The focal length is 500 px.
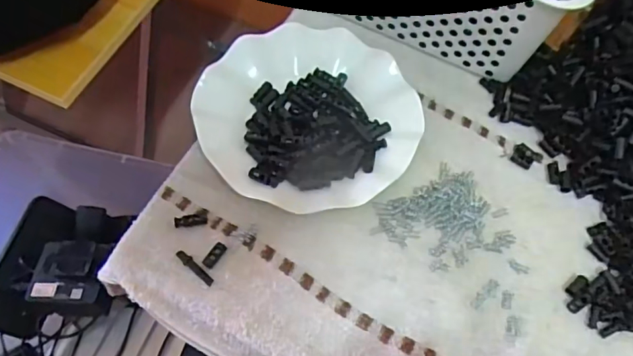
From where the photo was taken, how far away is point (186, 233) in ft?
1.257

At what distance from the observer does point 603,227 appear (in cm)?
41.0

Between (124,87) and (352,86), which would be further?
(124,87)

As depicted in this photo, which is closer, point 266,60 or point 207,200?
point 207,200

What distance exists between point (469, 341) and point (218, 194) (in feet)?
0.719

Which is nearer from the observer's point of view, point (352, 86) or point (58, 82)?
point (58, 82)

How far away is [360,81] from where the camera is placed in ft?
1.503

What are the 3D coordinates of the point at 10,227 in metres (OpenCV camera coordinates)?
(-0.372, 0.061, 0.609)

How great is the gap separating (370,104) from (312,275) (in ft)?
0.529

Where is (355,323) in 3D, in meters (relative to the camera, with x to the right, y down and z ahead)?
(0.029, 0.105, 0.364)

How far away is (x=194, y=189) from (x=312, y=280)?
0.120 m

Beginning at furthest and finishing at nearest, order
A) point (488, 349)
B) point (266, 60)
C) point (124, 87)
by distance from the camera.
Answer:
1. point (124, 87)
2. point (266, 60)
3. point (488, 349)

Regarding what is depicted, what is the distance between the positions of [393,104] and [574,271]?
19.8cm

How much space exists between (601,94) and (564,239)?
0.127 m

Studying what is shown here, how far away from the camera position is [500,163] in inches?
17.14

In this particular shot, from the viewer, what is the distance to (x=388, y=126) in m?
0.428

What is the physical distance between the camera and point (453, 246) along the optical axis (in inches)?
15.62

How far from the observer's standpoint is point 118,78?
2.967 ft

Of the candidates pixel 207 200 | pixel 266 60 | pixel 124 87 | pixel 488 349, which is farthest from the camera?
pixel 124 87

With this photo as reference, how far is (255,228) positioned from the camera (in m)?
0.392

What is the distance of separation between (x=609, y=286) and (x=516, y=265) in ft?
0.229

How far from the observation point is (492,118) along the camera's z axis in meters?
0.460

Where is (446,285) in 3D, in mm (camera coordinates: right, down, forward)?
(99, 82, 382)
